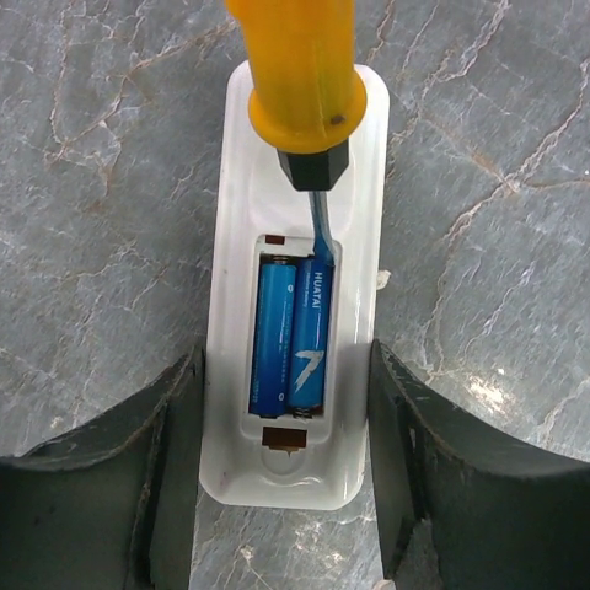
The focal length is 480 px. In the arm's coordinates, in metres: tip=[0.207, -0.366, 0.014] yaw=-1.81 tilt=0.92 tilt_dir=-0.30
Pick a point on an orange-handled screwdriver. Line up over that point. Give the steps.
Orange-handled screwdriver: at (300, 74)
Spot straight below the gripper: (287, 359)
Gap right in the picture ≈ -0.005 m, ignoring height (the point only appears right of the landing spot because of the viewpoint)
Gap up in the picture ≈ 0.044 m
Picture right, in the arm's axes = (cos(yaw), sin(yaw)) = (cos(-1.81), sin(-1.81)) = (-0.237, -0.972)
Picture up, in the arm's axes = (-sin(yaw), cos(yaw)) = (0.972, -0.237)
Move = gap right × picture right + gap up × picture up = -0.005 × (-0.237, -0.972) + 0.044 × (0.972, -0.237) = (0.044, -0.006) m
New position = tip + move = (0.207, -0.366) + (0.044, -0.006) = (0.251, -0.372) m
Distance to move = √(0.044² + (-0.006)²) = 0.044 m
Already lined up (within 0.02 m)? 0.044 ≥ 0.02, so no
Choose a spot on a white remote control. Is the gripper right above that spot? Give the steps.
White remote control: at (294, 461)
Spot straight below the gripper: (287, 359)
Gap right in the picture ≈ 0.001 m
Gap up in the picture ≈ -0.028 m
Picture right, in the arm's axes = (cos(yaw), sin(yaw)) = (cos(-1.81), sin(-1.81)) = (-0.237, -0.972)
Picture up, in the arm's axes = (-sin(yaw), cos(yaw)) = (0.972, -0.237)
Move = gap right × picture right + gap up × picture up = 0.001 × (-0.237, -0.972) + (-0.028) × (0.972, -0.237) = (-0.027, 0.006) m
New position = tip + move = (0.207, -0.366) + (-0.027, 0.006) = (0.180, -0.360) m
Distance to move = √((-0.027)² + 0.006²) = 0.028 m
Lined up (within 0.02 m)? 0.028 ≥ 0.02, so no
